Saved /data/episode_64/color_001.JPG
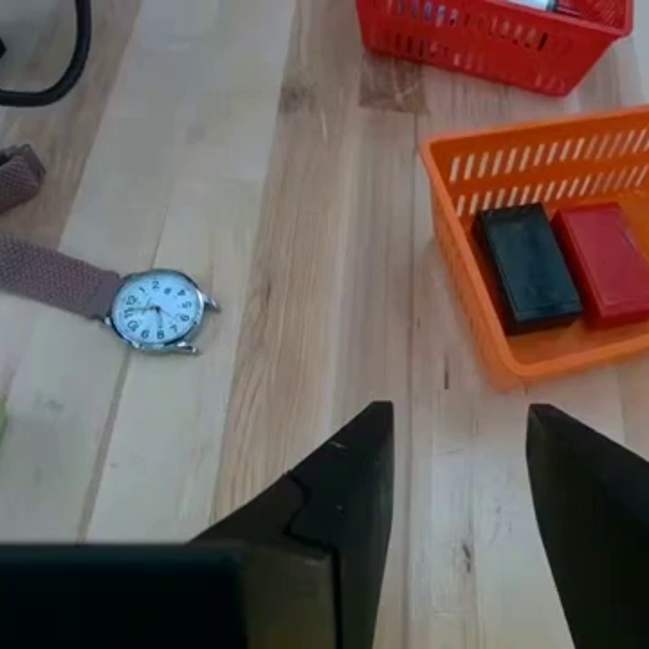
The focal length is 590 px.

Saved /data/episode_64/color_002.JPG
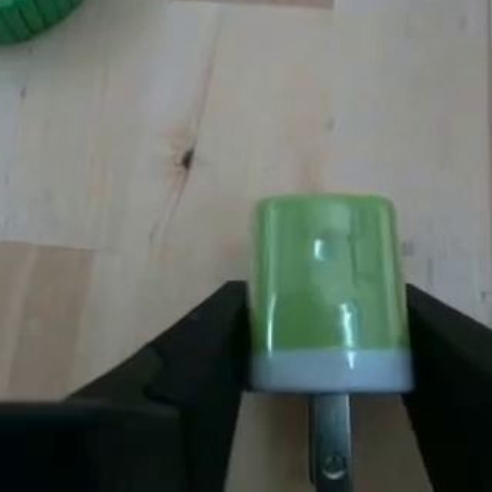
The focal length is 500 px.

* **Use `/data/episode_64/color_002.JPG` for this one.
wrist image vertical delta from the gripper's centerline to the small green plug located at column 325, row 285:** up by 1.5 cm
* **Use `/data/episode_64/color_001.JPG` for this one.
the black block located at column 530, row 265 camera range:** 27.4 cm
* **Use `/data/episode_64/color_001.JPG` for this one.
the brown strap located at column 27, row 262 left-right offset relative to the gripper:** left by 17.6 cm
